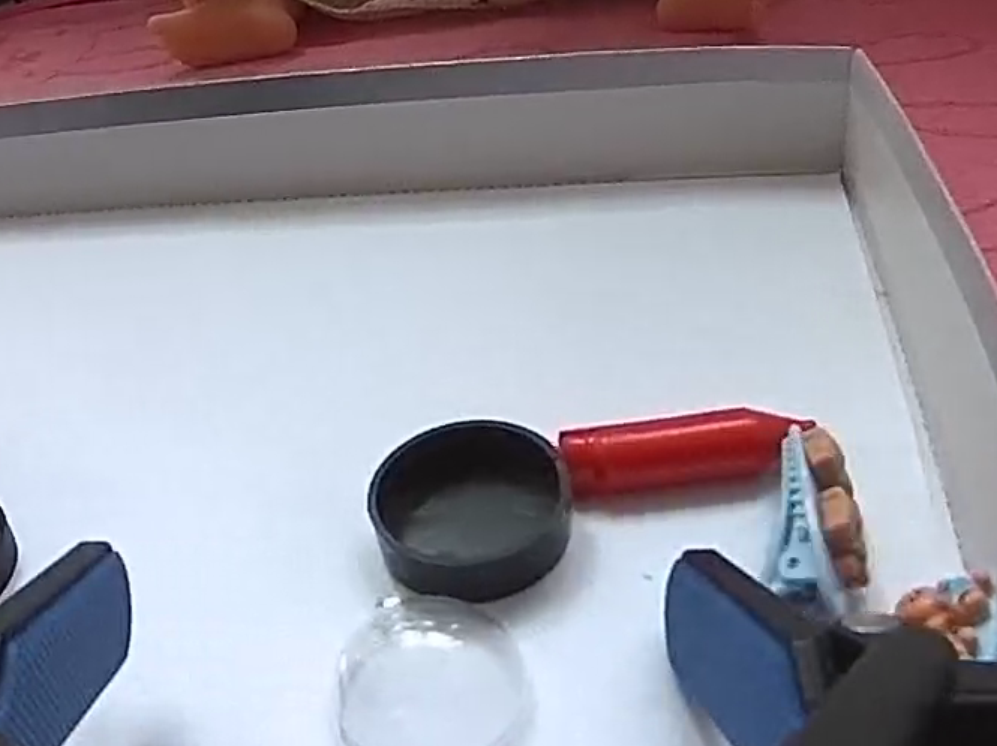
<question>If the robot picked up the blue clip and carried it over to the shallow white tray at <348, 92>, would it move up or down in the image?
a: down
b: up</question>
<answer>b</answer>
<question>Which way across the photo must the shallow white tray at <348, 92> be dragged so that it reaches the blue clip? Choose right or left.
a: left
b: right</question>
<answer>b</answer>
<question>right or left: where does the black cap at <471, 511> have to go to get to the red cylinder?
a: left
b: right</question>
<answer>b</answer>
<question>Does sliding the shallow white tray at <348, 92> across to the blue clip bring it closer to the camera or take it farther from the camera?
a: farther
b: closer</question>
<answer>b</answer>
